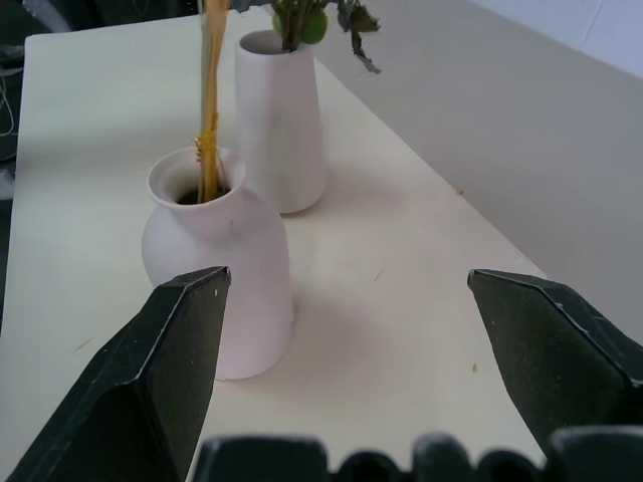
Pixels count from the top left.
(1) Identify whichever of pixel (517, 286) and pixel (244, 174) lies farther from the camera.
Solution: Pixel (244, 174).
(2) Does pixel (402, 168) lie beyond 20 centimetres of the camera? (yes/no)
Solution: Yes.
(3) Pixel (247, 132) is how far from the camera, in centimeters?
Solution: 31.5 centimetres.
(4) Pixel (282, 237) or pixel (384, 131), which one's closer?
Solution: Pixel (282, 237).
(5) Distance of pixel (263, 213) from the lens, in centimeters?
Solution: 20.5 centimetres.
